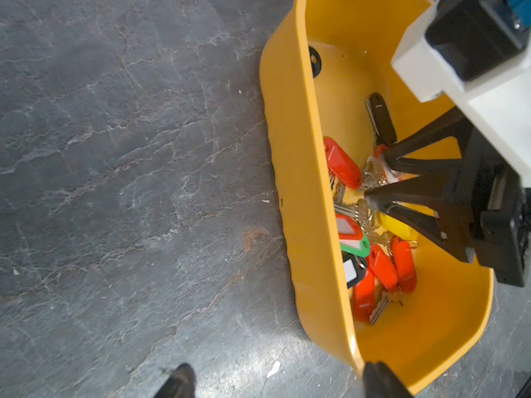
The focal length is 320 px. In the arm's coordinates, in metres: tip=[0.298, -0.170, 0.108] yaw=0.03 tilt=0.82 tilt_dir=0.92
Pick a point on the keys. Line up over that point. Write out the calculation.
Keys: pixel (369, 254)
Spot straight below the gripper: (179, 314)
Offset right in the picture: about 0.146 m
Offset up in the picture: about 0.029 m
Picture right, in the arm's axes = (cos(yaw), sin(yaw)) = (cos(0.03), sin(0.03)) = (1.000, 0.030)
Picture up, in the arm's axes = (-sin(yaw), cos(yaw)) = (-0.030, 1.000)
Move = offset right * picture right + offset up * picture up = 0.146 * (1.000, 0.030) + 0.029 * (-0.030, 1.000) = (0.145, 0.033) m
Goal = tip + move = (0.298, -0.170) + (0.145, 0.033) = (0.443, -0.137) m
Distance to move = sqrt(0.145^2 + 0.033^2) = 0.149 m
Lined up before moving (within 0.02 m)? 0.149 >= 0.02, so no
